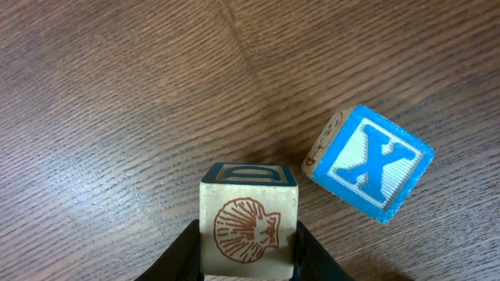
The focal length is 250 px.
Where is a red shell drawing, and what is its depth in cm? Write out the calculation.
Pixel: (245, 226)
Edge pixels: (247, 197), (247, 262)
Size in the image = 262 − 197 = 65 px
Actual size ≈ 2.1 cm
Depth = focal length × actual size / size in the image = 250 × 2.1 / 65 = 8.1 cm
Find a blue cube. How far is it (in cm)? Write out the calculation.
Pixel: (367, 161)
Edge pixels: (343, 199), (391, 123)
Size in the image = √((391 − 343)² + (199 − 123)²) = 90 px
Actual size ≈ 2.9 cm
Depth = focal length × actual size / size in the image = 250 × 2.9 / 90 = 8.1 cm
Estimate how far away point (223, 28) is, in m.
0.12
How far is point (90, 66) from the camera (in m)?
0.12
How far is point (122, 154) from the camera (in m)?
0.12
